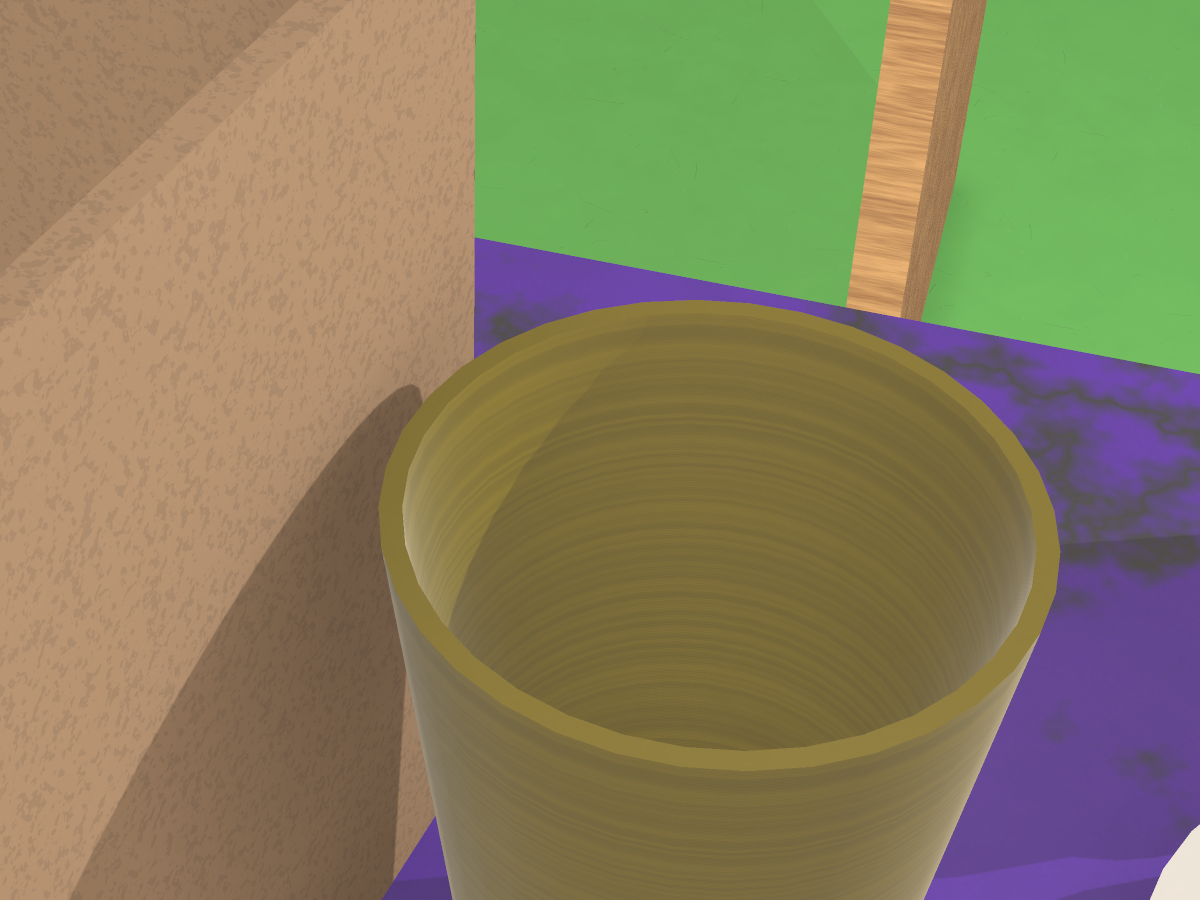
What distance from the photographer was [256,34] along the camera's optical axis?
0.306 metres

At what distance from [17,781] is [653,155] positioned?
1988 mm

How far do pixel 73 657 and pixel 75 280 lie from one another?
4.7 cm

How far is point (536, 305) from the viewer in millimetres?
494

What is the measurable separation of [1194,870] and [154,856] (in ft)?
0.550

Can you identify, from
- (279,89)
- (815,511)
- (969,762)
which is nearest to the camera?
(279,89)

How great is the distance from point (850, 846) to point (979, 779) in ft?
0.433

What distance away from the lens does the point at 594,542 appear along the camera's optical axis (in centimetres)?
33.4

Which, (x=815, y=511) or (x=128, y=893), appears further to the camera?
(x=815, y=511)

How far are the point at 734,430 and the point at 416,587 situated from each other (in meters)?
0.071

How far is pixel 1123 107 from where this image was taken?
7.546ft

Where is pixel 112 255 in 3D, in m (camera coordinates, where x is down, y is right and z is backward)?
(-0.020, -0.050, -0.227)

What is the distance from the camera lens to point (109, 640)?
252mm

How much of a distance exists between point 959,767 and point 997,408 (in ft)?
0.685

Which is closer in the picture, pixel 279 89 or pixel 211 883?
pixel 279 89

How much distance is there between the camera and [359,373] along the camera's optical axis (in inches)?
11.64

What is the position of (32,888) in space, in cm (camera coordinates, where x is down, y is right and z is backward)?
(5.0, -6.4, -25.3)

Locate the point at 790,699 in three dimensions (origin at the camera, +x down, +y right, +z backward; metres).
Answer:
(0.039, 0.030, -0.350)

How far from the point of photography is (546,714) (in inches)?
10.14

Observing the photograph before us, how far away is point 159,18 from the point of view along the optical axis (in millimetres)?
312

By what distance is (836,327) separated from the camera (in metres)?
0.314

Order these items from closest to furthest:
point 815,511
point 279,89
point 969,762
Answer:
1. point 279,89
2. point 969,762
3. point 815,511
